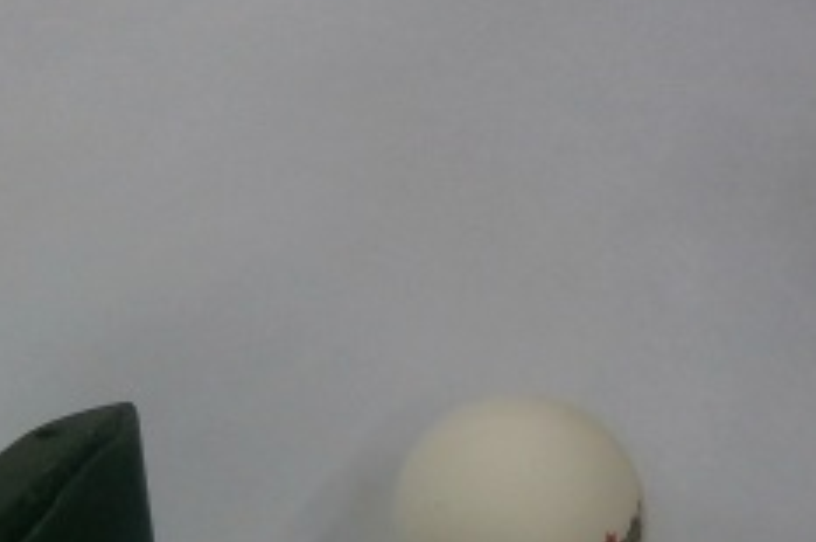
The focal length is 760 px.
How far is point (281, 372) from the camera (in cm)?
16.5
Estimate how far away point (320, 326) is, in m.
0.175
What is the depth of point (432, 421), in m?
0.161
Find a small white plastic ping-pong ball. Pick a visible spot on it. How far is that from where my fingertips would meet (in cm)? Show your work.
Where the fingertips would meet: at (485, 435), depth ≈ 11.4 cm
Small white plastic ping-pong ball: at (520, 487), depth ≈ 10.7 cm
Ahead = object depth - fingertip depth = 10.7 - 11.4 = -0.7 cm
Right of the fingertips ≈ 0.4 cm
Down from the fingertips ≈ 0.7 cm
Distance = √(ahead² + right² + down²) = √((-0.7)² + 0.4² + 0.7²) = 1.1 cm
